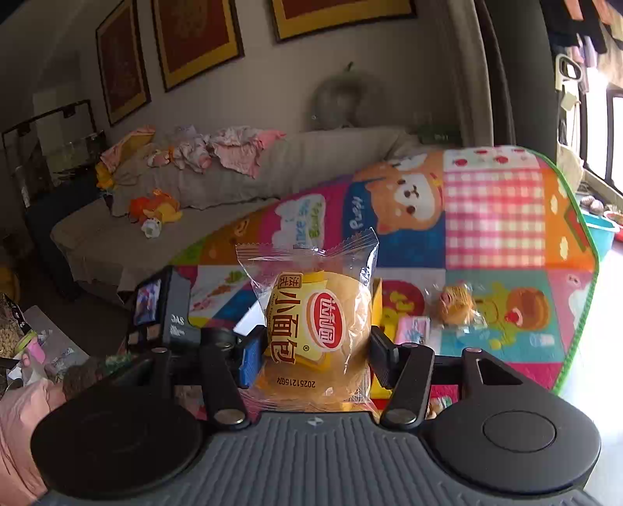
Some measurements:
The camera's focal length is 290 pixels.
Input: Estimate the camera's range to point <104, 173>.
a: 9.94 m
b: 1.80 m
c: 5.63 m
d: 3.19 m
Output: b
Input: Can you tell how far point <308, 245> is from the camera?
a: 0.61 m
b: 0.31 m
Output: a
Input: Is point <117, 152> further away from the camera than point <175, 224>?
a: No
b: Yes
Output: b
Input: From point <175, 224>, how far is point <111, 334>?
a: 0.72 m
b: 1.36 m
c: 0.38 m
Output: a
